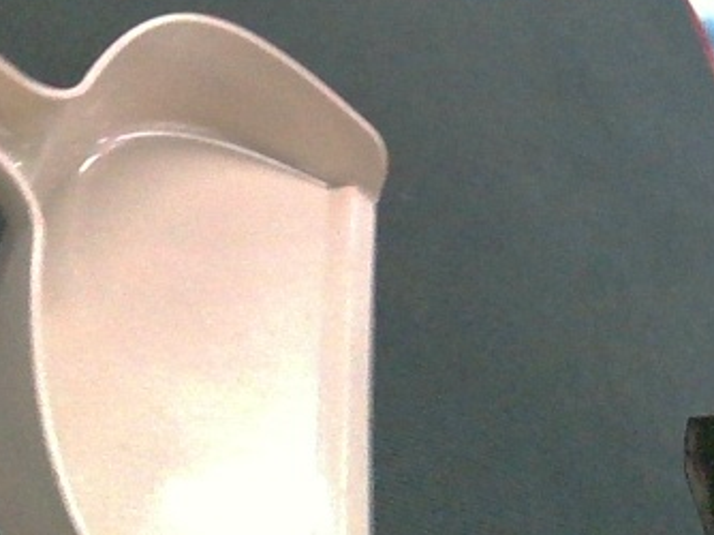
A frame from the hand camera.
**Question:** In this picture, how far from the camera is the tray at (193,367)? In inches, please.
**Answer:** about 10.8 in

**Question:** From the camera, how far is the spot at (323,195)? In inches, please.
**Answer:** about 13.5 in

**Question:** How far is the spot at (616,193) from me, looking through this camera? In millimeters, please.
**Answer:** about 609 mm

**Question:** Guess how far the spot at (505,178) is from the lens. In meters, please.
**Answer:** about 0.520 m

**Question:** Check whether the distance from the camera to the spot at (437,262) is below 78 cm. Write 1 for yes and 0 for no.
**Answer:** 1

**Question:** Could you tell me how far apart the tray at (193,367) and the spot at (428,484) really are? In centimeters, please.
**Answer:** about 12.3 cm

